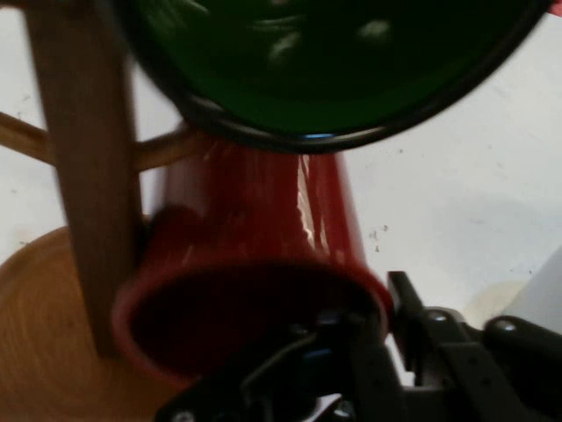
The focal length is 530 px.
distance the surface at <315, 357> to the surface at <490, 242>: 0.267 m
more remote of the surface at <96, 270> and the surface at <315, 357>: the surface at <96, 270>
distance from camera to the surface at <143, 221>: 0.186 m
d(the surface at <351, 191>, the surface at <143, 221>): 0.201 m
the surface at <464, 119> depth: 0.452 m
